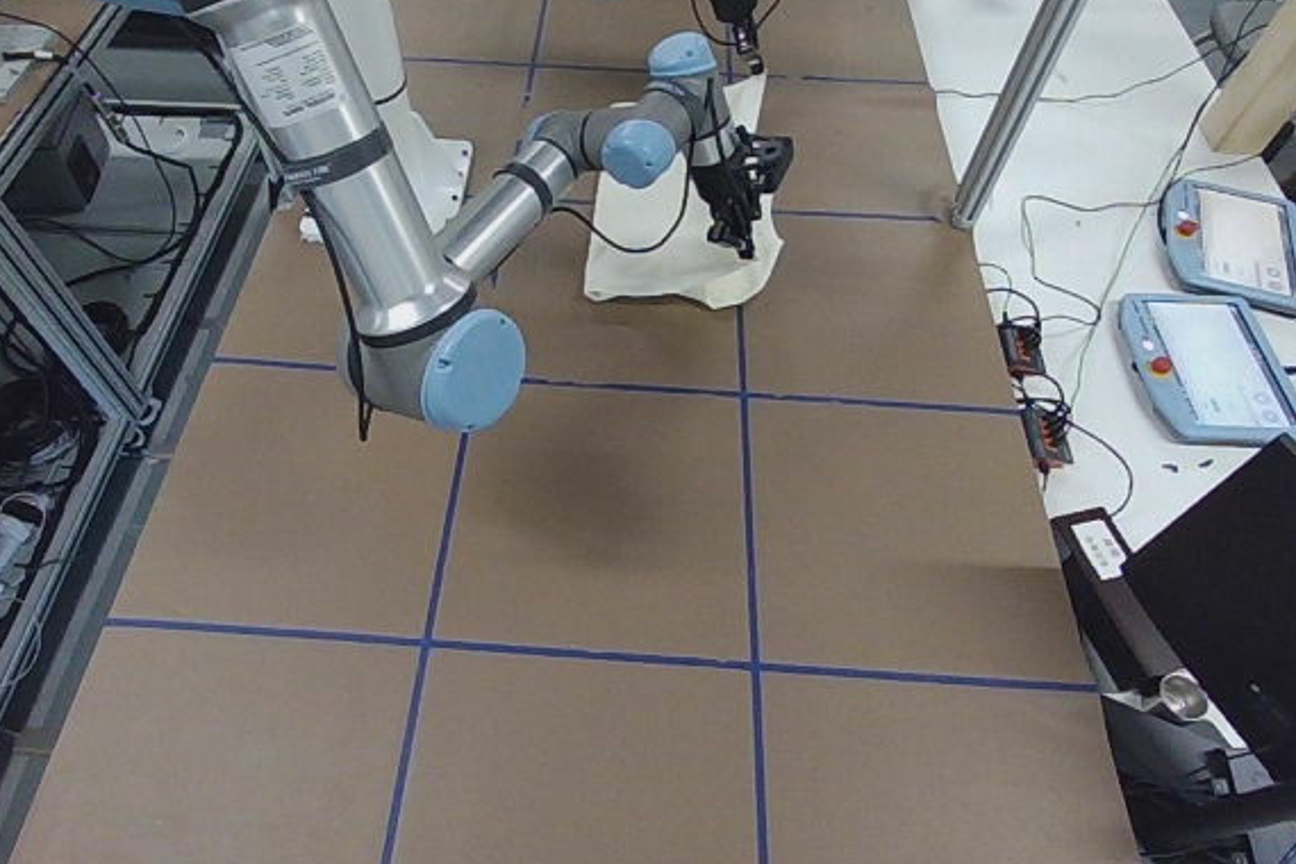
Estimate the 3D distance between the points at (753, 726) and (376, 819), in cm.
43.2
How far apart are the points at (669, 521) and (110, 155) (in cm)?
237.1
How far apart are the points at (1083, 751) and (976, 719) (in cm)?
11.8
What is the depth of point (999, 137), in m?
1.283
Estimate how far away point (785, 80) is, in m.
1.693
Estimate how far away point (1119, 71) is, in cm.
189.2
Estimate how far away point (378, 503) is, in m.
1.131
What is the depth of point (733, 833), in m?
0.905
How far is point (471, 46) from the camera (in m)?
1.767
